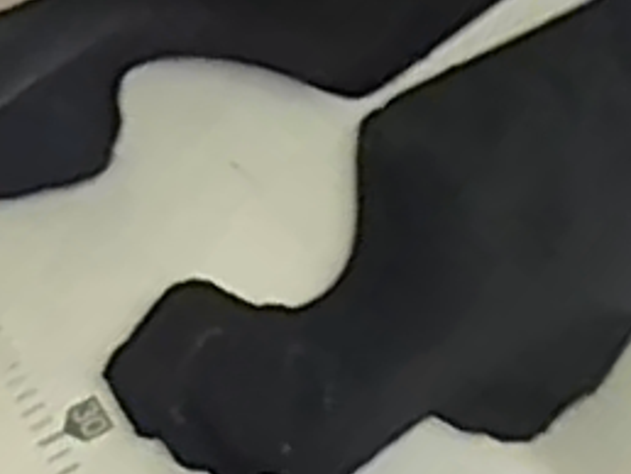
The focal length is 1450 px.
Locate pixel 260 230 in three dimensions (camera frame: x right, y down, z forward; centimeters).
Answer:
(-1.6, -0.2, 41.9)

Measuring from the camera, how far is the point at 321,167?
434 millimetres

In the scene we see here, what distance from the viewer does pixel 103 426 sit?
0.392 meters

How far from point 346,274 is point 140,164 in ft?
0.236

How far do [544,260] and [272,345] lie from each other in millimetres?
82

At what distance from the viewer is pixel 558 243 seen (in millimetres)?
416

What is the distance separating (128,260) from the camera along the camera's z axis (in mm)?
414

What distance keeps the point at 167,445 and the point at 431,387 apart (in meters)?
0.072

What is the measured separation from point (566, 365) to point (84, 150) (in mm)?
155

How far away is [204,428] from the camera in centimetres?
38.7

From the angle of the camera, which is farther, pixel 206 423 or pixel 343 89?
pixel 343 89

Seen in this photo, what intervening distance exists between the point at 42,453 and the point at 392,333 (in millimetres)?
98

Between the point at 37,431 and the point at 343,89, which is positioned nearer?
the point at 37,431

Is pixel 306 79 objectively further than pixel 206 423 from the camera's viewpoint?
Yes

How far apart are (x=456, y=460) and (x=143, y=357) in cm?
8.9

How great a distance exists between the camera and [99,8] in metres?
0.463

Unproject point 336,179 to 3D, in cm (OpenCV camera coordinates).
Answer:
(0.6, -1.7, 43.1)

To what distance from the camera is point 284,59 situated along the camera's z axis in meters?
0.458

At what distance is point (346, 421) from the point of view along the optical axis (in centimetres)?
38.8

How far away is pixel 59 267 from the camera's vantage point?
1.361 ft

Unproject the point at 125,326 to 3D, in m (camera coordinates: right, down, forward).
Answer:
(-0.052, 0.024, 0.404)
